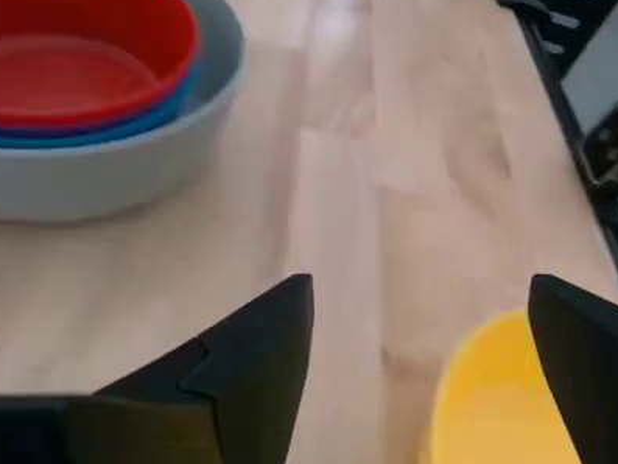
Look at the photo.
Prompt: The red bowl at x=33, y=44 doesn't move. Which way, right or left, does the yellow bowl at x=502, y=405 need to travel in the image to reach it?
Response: left

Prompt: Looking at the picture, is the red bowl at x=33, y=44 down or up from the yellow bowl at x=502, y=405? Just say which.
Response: up

